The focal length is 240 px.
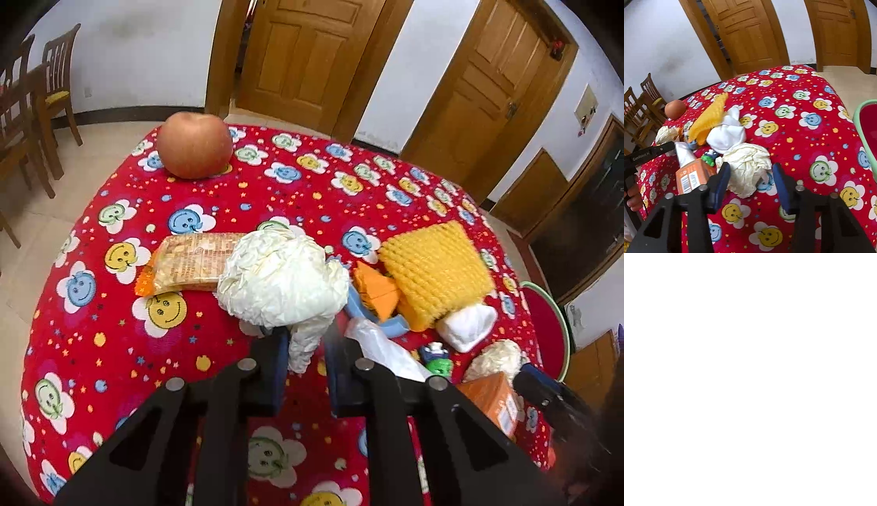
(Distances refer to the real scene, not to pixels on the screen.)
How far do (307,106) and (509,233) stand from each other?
7.109 feet

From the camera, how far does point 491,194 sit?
1630 mm

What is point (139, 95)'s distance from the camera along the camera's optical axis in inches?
40.51

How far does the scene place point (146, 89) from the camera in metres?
1.011

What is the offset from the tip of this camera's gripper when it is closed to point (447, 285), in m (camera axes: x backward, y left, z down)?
(-0.012, -0.094, -0.016)

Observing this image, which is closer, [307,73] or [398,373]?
[398,373]

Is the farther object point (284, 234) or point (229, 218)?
point (229, 218)

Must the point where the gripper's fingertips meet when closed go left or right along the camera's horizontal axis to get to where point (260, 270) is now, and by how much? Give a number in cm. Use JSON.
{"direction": "left", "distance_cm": 2.0}

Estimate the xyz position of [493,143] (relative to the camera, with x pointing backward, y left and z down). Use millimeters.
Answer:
(-1423, -1576, -976)

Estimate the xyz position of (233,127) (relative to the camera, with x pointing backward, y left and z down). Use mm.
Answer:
(-276, 100, -174)

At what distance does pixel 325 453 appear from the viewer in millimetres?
105

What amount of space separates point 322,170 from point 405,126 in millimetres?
1405

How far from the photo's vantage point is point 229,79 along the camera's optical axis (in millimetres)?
1184

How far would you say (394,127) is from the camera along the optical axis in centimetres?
130.5

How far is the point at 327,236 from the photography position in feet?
0.667

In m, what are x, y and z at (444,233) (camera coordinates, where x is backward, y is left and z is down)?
(-0.176, -0.112, -0.020)

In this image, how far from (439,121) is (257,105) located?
1361 millimetres

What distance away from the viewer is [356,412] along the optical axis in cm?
6.5

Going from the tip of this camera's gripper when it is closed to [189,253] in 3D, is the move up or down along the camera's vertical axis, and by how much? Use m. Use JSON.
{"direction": "up", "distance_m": 0.038}

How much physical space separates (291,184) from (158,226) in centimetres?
13.3

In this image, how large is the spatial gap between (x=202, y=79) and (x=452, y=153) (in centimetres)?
192.9

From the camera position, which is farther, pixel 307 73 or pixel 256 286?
pixel 307 73

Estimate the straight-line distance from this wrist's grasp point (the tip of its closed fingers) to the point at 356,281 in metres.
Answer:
0.056

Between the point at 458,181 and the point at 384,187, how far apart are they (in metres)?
2.094

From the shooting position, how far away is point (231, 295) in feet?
0.328

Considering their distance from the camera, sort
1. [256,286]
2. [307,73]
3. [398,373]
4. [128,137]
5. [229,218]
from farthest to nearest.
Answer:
1. [307,73]
2. [128,137]
3. [229,218]
4. [398,373]
5. [256,286]

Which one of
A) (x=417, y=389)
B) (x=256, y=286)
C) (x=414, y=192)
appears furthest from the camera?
(x=414, y=192)
